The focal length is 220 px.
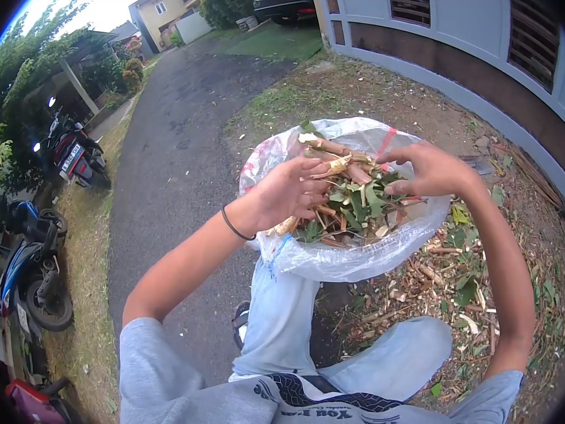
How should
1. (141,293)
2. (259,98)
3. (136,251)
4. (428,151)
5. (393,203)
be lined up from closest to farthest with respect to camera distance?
(428,151)
(141,293)
(393,203)
(136,251)
(259,98)

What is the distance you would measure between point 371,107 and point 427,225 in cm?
127.8

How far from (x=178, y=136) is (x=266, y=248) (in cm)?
169.3

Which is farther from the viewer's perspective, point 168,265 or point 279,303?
point 279,303

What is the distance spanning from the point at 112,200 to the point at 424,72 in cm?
284.1

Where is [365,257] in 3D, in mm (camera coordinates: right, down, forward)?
(114, 63, 281)

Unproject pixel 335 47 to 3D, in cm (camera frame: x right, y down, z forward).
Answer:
(54.0, -168.2, 170.8)

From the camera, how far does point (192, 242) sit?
0.897ft

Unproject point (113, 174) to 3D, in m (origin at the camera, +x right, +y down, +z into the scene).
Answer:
(-1.818, -0.406, 1.785)

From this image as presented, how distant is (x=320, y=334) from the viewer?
2.302 ft

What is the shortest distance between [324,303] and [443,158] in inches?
26.93

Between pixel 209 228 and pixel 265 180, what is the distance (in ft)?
0.317

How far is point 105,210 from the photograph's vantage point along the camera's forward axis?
58.22 inches

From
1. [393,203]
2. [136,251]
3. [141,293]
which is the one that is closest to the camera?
[141,293]

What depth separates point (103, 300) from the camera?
0.985m

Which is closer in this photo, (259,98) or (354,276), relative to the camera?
(354,276)

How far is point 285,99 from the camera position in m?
1.505

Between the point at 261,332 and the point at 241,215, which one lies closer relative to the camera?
the point at 241,215

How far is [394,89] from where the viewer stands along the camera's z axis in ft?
4.224

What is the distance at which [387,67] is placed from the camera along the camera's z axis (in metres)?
1.427

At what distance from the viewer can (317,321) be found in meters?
0.730

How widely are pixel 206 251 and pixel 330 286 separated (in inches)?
24.46

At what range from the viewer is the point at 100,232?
136.7 cm
